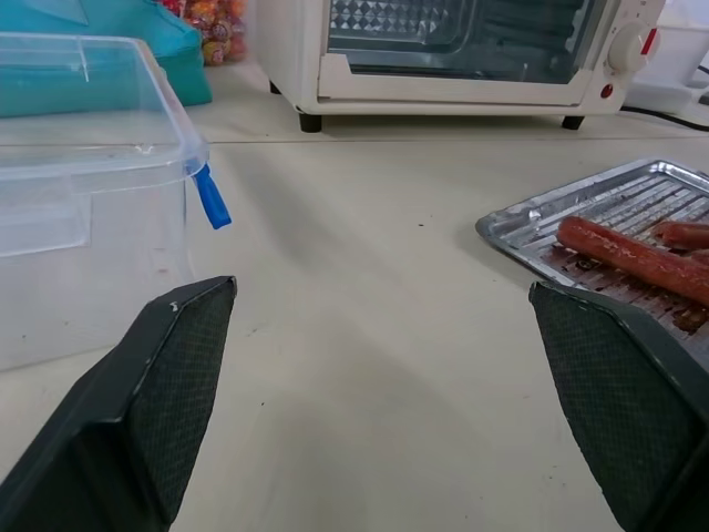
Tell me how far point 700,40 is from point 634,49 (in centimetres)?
35.7

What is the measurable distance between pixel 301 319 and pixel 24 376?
103mm

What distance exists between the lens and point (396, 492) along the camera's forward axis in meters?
0.128

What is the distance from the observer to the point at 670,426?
0.199 feet

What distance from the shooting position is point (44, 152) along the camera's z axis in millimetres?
291

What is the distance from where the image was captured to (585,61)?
0.408 m

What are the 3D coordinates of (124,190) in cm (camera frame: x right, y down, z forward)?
(-7.0, -2.4, 13.2)

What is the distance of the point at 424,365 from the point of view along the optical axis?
0.172m

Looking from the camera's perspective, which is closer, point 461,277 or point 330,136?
point 461,277

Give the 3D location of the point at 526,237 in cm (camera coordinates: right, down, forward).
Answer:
(10.2, -1.8, 25.7)

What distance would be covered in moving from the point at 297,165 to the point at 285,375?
20.1cm

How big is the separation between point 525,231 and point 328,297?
0.135 m

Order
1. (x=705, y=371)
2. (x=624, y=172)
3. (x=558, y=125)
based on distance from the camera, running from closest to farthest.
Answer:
(x=705, y=371)
(x=624, y=172)
(x=558, y=125)

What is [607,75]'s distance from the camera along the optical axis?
0.415 m

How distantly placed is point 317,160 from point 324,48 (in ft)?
0.269

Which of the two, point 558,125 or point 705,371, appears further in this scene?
point 558,125

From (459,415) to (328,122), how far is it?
12.77 inches

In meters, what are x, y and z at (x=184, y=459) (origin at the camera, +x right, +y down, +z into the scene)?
(-0.029, 0.033, 0.074)

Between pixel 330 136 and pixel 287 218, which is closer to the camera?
pixel 287 218

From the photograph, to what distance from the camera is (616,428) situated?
71 mm

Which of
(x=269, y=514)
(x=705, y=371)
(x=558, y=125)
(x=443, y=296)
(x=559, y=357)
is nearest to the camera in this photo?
(x=705, y=371)

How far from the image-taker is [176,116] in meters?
0.156

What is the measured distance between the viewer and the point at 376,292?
20.8cm
